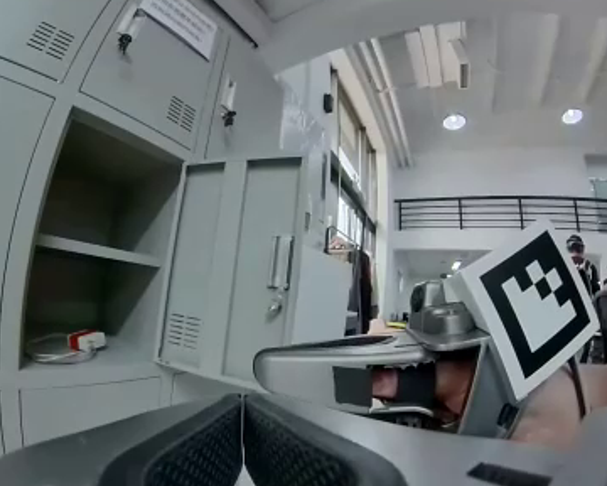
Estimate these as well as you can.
Query: Estimate the distance that separates the point at (442, 262) and the point at (430, 206). [mm]
Result: 1442 millimeters
Query: What's the 3D distance the point at (255, 179) to the point at (162, 80), in mm?
Result: 297 millimeters
Query: How far into the scene is the point at (430, 206), counting from the camera, in mm?
Result: 6682 millimeters
Query: From where the camera stands, is the point at (162, 80) or the point at (442, 262) closer?
Result: The point at (162, 80)
Query: How far from the camera would you say the point at (255, 179) is, in mm?
Result: 470 millimeters
Query: The point at (282, 189) is how far from the camera, in mm?
Result: 461 millimeters
Query: Seen from the camera, which is farther off, the point at (299, 199) or the point at (403, 218)?
Result: The point at (403, 218)
Query: Say how far the point at (299, 199) is from the point at (403, 218). [mm]
Result: 7003 millimeters
